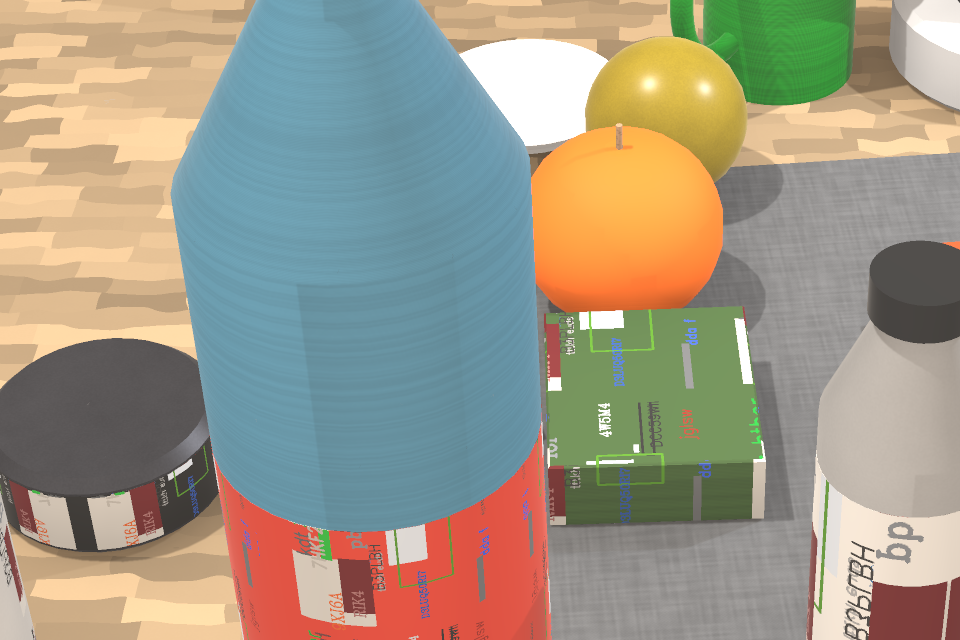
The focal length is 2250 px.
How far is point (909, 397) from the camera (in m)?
0.62
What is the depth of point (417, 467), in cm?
55.2
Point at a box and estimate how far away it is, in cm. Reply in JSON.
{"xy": [652, 417], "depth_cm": 78.7}
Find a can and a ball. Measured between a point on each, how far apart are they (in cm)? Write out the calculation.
Can: pixel (105, 445), depth ≈ 78.3 cm
Ball: pixel (673, 98), depth ≈ 89.4 cm
Difference across the image ≈ 24.5 cm
Depth difference = 89.4 − 78.3 = 11.1 cm
Straight-line distance = √(difference across the image² + depth difference²) = √(24.5² + 11.1²) = 26.9 cm
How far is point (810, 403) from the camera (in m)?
0.83
